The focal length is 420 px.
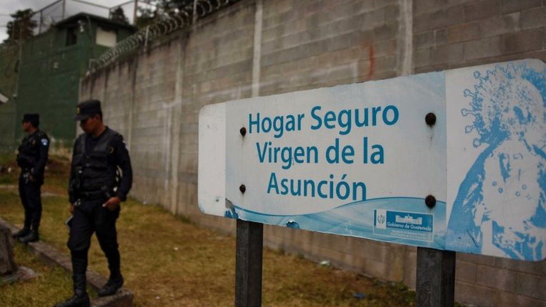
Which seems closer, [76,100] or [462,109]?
[462,109]

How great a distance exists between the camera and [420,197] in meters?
1.30

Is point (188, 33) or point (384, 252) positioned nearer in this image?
point (384, 252)

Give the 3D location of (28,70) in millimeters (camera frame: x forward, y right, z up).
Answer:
(18656, -10870, 3677)

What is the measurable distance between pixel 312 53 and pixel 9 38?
18287 mm

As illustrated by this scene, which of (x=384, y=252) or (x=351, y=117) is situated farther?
(x=384, y=252)

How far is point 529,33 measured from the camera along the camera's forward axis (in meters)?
3.36

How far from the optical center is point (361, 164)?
1449mm

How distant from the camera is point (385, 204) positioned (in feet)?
4.53

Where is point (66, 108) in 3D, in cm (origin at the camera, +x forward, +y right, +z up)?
(1553, -762, 165)

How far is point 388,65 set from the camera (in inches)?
171

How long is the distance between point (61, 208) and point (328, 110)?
25.9 feet

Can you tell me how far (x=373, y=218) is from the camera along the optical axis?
140 cm

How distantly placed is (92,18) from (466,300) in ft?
56.2

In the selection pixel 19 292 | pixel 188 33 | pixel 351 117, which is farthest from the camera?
pixel 188 33

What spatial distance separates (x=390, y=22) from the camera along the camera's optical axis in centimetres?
436

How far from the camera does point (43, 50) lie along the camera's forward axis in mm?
17969

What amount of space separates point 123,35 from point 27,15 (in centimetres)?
510

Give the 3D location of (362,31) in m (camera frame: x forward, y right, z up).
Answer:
(4.64, 0.98, 1.35)

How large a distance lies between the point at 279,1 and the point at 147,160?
4900 mm

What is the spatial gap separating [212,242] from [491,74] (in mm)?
5369

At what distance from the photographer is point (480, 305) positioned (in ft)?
11.7

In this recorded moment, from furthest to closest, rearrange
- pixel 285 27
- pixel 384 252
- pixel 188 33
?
pixel 188 33 → pixel 285 27 → pixel 384 252
